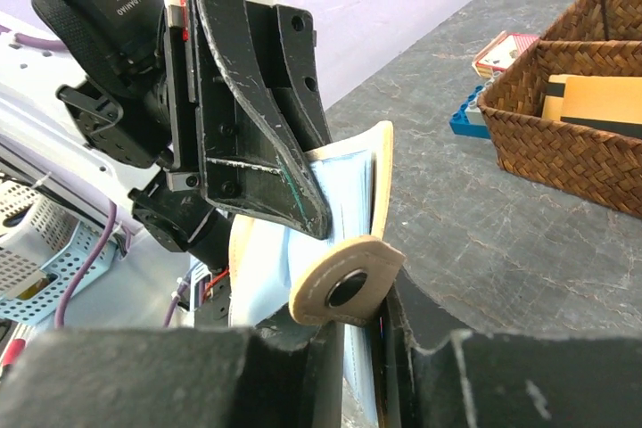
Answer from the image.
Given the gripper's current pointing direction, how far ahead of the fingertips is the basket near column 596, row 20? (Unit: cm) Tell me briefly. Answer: Roughly 31.2 cm ahead of the tips.
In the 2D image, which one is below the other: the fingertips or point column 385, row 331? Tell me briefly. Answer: In the 2D image, point column 385, row 331 is below the fingertips.
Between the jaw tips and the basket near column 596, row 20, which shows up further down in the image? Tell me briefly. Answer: The jaw tips are further down in the image.
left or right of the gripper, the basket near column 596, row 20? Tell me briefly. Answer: For the basket near column 596, row 20, it's right.
